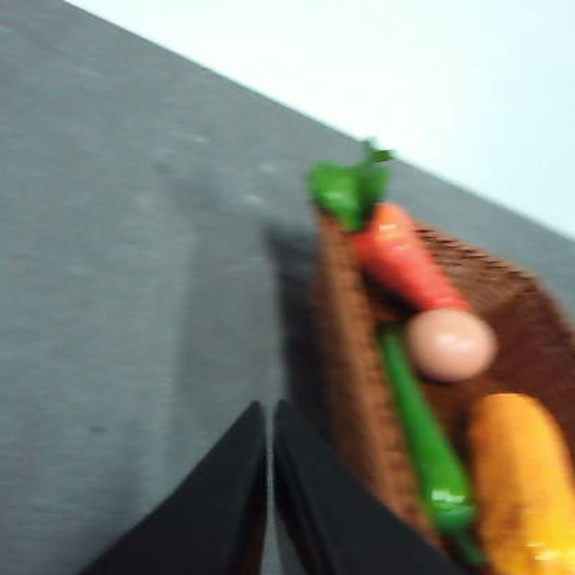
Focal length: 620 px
Prompt: In the hand cam, gripper up or down to aim squarely at the yellow corn?
Response: Down.

Prompt: aligned with the green vegetable at pixel (347, 191) within 3 centimetres?
Response: No.

Prompt: Camera view: the red-orange carrot left or right of the gripper?
Response: Right.

Prompt: How far must I push the gripper forward so the fingertips line up with the red-orange carrot?
Response: Around 25.9 centimetres.

